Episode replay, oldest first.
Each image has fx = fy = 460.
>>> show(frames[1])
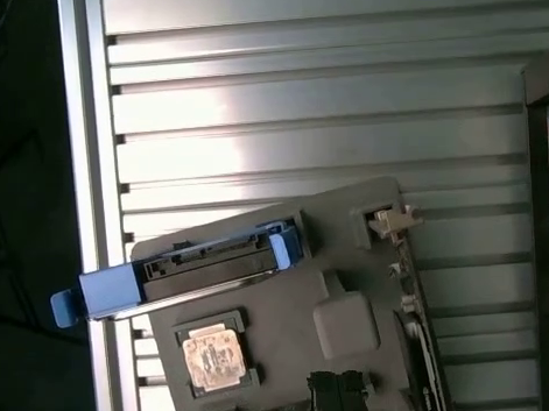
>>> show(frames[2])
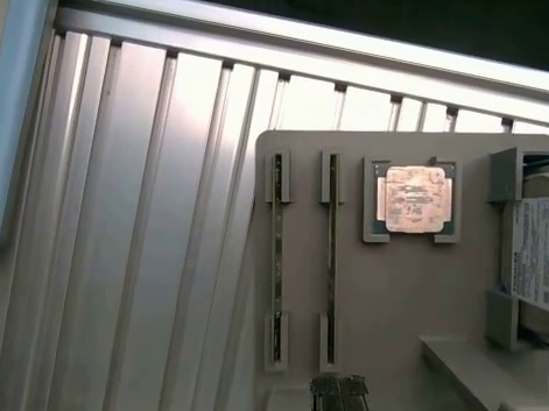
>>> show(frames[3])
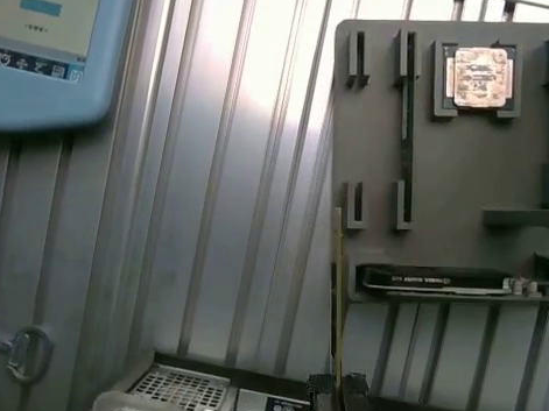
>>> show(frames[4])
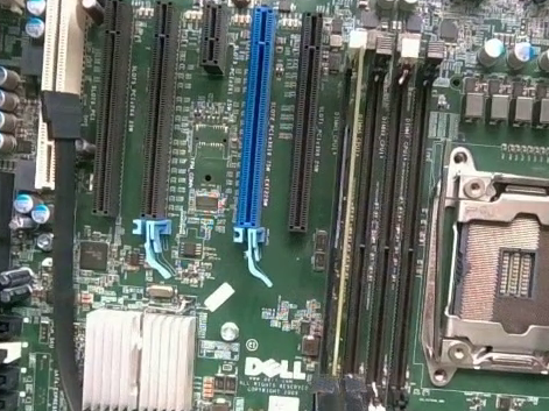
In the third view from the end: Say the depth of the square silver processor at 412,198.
11.6 inches

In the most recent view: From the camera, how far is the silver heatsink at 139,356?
7.7 inches

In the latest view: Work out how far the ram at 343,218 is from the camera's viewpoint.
7.7 inches

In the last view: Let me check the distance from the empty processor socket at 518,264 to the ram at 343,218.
3.1 inches

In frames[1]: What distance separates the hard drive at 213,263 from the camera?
8.5 inches

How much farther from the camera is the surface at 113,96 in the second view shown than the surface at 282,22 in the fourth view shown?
5.1 inches

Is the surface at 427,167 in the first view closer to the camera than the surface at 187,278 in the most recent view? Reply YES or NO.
NO

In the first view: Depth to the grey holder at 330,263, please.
14.1 inches

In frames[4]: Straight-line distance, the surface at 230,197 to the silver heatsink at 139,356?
3.1 inches

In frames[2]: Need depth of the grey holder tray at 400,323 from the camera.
12.1 inches

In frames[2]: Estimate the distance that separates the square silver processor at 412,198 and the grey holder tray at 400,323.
3.4 inches

